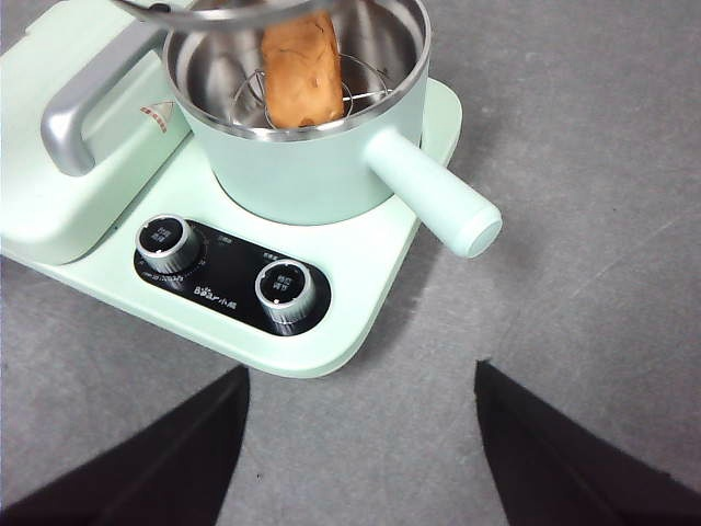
Q1. what in-plane offset gets the end effector aligned with the orange-brown potato at (x=301, y=68) in the wrist cam view
[inches]
A1. 1.3 inches to the left, 2.9 inches up

Q2. Is the steamer at (x=318, y=155) to the gripper's left or to its right?
A2. left

Q3. What distance along the pointing axis separates the jaws from the steamer at (x=318, y=155), in inches?
A3. 6.6 inches

